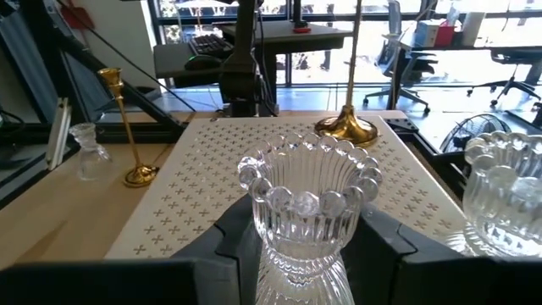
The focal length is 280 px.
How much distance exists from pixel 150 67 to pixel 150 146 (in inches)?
132.64

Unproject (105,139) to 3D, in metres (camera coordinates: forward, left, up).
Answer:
(0.619, 0.389, 0.031)

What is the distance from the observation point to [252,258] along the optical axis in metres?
0.079

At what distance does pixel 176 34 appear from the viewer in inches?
136.18

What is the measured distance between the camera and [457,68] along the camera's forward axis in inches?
128.55

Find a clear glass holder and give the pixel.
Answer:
(306, 207)

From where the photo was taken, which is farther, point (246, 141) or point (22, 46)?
point (22, 46)

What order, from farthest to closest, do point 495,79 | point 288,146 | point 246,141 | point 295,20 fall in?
1. point 495,79
2. point 295,20
3. point 246,141
4. point 288,146

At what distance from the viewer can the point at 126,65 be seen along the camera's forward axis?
3.425 m

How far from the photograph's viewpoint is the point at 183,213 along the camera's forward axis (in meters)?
0.191

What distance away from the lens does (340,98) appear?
10.801 feet

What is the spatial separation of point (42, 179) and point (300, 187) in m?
0.595

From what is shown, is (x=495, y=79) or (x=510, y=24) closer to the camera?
(x=510, y=24)

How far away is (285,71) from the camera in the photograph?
356.3 cm

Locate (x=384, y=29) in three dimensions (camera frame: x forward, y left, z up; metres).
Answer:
(3.216, -1.278, 1.461)

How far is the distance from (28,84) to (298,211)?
9.877 feet

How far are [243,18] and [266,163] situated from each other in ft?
1.867

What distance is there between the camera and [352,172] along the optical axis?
0.310ft
